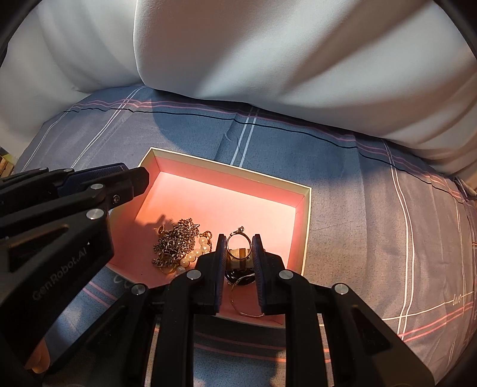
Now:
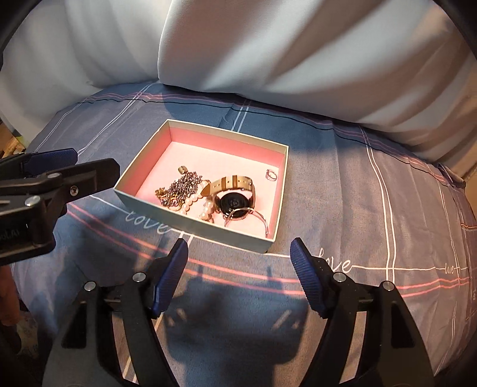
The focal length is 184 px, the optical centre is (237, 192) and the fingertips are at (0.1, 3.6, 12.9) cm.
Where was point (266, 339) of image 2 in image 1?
out of view
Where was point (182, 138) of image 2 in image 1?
[172, 169]
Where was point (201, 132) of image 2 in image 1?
[197, 166]
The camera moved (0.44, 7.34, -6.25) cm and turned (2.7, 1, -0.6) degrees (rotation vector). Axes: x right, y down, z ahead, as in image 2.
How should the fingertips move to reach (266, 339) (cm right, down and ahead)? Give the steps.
Match in image 1: out of view, so can't triangulate
Estimated depth: about 14.9 cm
Right of the camera: about 3.2 cm
Down from the camera: about 15.9 cm
From the fingertips = (right, down, depth) - fingertips = (3.2, 15.9, 14.9) - (0.1, 3.6, 12.9) = (3.1, 12.3, 2.0) cm
Between the fingers? no
